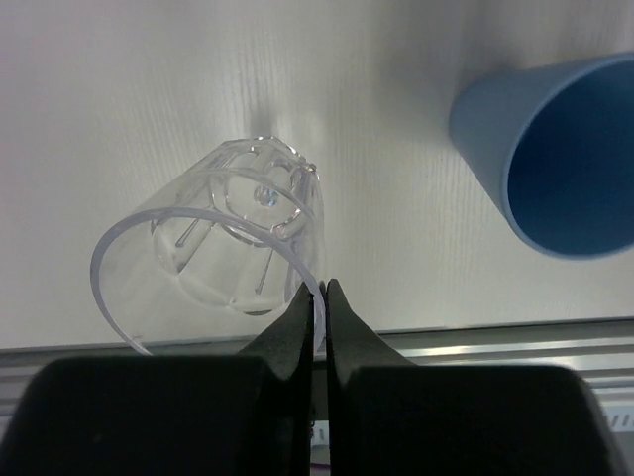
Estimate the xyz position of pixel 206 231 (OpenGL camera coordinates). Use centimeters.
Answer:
(-5.0, 0.3, -16.7)

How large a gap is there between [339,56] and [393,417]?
0.264 meters

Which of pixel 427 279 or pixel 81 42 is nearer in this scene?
pixel 81 42

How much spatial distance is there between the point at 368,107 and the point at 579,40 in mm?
142

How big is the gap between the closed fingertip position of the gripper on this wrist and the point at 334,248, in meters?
0.171

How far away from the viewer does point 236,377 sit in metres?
0.034

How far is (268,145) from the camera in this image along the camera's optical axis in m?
0.277

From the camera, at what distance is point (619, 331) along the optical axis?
0.355 meters

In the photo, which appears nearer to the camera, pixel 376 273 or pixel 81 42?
pixel 81 42

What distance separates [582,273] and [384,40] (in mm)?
250

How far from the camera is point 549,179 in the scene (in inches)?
9.09

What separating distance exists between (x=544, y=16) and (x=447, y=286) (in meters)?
0.206

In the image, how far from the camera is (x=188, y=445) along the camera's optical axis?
3.0cm

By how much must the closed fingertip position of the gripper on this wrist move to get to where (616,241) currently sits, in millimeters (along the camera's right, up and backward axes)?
(138, 18, -29)

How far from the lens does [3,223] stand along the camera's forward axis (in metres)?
0.314

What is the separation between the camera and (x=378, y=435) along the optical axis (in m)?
0.031

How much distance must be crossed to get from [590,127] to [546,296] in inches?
6.75

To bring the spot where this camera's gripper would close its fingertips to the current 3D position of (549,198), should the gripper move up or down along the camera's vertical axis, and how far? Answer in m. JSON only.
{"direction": "up", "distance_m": 0.042}

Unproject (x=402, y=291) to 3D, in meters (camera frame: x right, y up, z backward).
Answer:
(0.069, -0.045, -0.336)

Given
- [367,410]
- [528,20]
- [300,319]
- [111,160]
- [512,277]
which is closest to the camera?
[367,410]

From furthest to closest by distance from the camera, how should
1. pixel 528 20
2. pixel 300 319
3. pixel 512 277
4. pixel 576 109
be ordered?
pixel 512 277 → pixel 528 20 → pixel 576 109 → pixel 300 319

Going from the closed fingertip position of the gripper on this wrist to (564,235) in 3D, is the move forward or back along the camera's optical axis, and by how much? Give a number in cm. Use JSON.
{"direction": "forward", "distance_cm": 4.0}

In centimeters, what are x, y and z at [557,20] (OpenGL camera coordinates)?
(15.0, 14.0, -24.6)

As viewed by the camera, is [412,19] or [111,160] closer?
[412,19]

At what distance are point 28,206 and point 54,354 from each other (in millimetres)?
154

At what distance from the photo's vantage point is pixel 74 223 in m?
0.313

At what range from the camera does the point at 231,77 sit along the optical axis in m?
0.264
